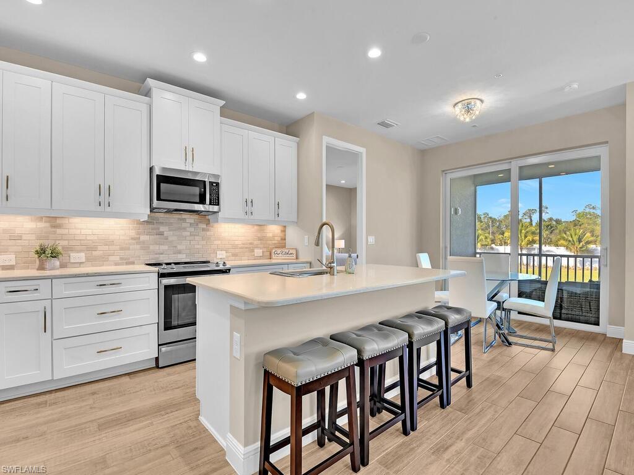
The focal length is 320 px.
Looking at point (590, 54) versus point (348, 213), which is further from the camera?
point (348, 213)

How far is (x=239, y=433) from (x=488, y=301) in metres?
3.10

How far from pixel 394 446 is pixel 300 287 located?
1.12m

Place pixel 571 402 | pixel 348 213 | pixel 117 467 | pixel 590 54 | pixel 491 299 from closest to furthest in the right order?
pixel 117 467
pixel 571 402
pixel 590 54
pixel 491 299
pixel 348 213

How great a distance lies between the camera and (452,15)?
2383 mm

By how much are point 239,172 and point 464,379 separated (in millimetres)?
3317

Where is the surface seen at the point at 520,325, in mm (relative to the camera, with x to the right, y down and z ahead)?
(2956, 1273, 4617)

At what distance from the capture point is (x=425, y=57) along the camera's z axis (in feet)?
9.61

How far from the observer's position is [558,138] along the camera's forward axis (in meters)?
4.38

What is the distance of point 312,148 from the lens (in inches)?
169

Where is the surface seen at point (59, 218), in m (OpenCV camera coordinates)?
(-2.49, -0.18, 3.08)

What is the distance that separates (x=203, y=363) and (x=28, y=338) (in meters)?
1.56

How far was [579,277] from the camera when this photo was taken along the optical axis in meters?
4.34

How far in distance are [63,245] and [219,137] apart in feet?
6.34

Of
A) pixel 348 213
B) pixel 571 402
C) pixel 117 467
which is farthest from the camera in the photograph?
pixel 348 213

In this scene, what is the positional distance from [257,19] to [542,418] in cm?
358

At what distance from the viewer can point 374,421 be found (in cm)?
218

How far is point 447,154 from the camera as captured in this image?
18.5 feet

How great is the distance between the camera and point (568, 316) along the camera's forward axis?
4.44m

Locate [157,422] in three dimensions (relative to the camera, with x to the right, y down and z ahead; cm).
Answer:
(-109, 126, 217)

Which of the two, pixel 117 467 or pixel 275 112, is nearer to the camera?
pixel 117 467

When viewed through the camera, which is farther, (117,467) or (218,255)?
(218,255)

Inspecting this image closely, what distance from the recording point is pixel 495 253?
16.7 feet
